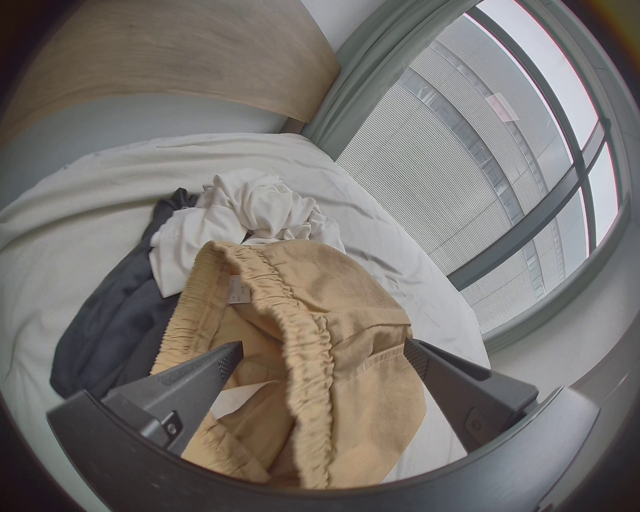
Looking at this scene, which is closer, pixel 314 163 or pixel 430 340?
pixel 430 340

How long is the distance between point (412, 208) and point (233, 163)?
1.159m

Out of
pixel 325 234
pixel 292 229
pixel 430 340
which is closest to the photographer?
pixel 292 229

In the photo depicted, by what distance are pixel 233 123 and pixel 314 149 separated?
487 mm

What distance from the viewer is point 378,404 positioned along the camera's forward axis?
0.099 metres

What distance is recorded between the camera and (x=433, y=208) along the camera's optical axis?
1062 millimetres

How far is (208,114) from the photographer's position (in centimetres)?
36.5

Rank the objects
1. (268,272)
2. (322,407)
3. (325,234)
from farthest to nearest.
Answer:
(325,234), (268,272), (322,407)

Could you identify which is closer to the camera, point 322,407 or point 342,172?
point 322,407

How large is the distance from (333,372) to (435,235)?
1398 mm

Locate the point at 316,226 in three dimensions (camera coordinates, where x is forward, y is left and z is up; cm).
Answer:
(28.7, 0.5, 5.0)

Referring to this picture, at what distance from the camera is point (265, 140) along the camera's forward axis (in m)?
0.529

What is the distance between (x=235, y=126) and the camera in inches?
19.39

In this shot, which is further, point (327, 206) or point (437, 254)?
point (437, 254)

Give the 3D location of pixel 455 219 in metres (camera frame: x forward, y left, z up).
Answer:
(1.045, -0.994, 0.271)

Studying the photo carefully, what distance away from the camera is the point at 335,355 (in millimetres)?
84

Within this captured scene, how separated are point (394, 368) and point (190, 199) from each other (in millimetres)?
323

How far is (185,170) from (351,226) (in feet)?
1.456

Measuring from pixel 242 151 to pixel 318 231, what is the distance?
333 mm

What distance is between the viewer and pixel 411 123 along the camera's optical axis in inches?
32.89

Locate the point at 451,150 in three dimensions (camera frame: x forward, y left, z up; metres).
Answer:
(0.833, -0.853, 0.680)

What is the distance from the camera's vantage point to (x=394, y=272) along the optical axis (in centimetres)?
51.5

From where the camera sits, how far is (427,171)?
95.7cm
